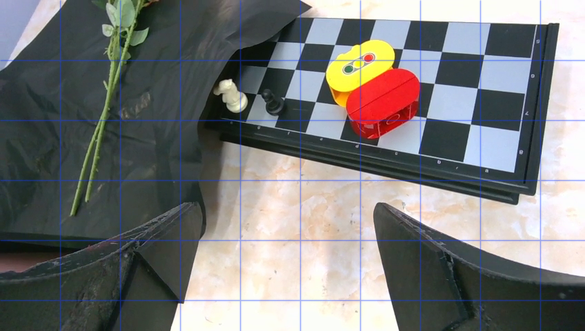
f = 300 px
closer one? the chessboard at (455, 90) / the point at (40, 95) the chessboard at (455, 90)
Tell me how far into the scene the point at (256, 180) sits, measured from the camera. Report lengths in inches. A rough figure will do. about 14 in
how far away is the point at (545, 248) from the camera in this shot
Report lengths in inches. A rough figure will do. about 9 in
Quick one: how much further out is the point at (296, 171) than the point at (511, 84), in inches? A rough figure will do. about 3 in
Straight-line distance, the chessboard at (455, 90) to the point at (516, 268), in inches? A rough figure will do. about 9 in
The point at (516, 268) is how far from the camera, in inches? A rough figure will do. about 3 in
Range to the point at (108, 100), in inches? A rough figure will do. about 18 in
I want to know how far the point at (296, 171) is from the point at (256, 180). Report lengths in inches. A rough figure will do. about 2 in
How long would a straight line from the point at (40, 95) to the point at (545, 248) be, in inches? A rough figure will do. about 29 in
